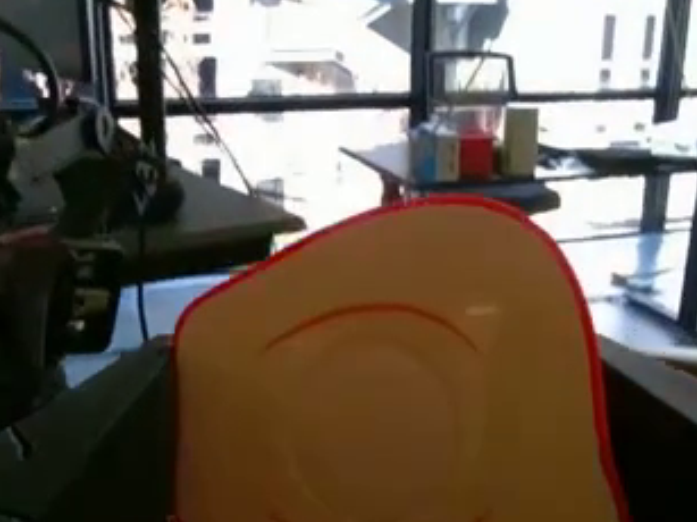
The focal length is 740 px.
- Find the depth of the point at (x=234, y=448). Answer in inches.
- 3.8 inches
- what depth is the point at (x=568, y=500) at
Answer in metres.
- 0.087 metres
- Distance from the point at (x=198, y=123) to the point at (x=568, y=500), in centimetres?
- 352.8 centimetres
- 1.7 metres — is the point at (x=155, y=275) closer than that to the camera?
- Yes
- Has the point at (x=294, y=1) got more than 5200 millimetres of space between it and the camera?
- No
